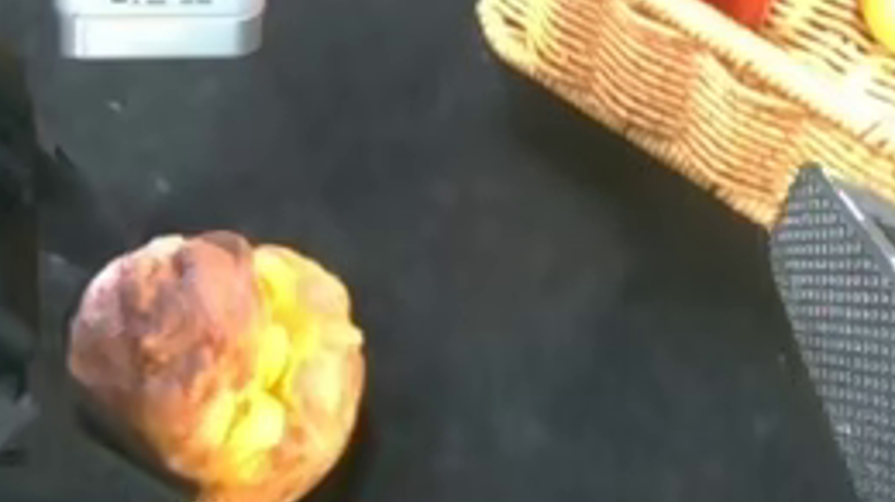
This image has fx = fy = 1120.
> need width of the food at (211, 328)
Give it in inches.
around 2.5 in
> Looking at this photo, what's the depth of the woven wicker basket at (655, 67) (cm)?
around 30.8 cm
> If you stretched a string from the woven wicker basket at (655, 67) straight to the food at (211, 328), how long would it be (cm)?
around 14.3 cm
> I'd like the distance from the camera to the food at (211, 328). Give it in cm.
around 27.1 cm
